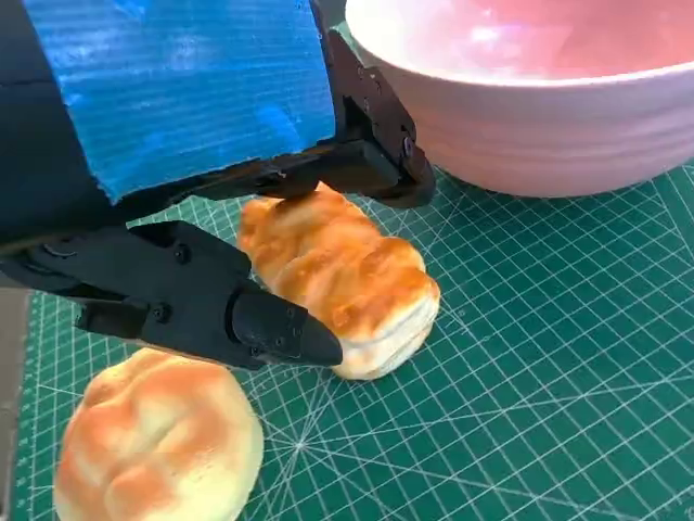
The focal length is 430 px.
Tell me how far it is between the long bread located at (342,272) and the point at (629,289). Report lengths in meters.
0.130 m
How far does the camera sit from the long bread located at (342,272)? Report lengths in meters.
0.161 m
Which one is more in the foreground, the point at (154,396) or the point at (641,323)?
the point at (154,396)
Can you tell me whether the point at (476,135) or the point at (541,296) is closer to the camera?
the point at (476,135)
Tell me the distance between the point at (681,198) and the point at (73,471). Report lengths in meters.
0.286 m
I'd like the distance from the camera to the point at (629,289). Report lengths in meters.
0.187 m
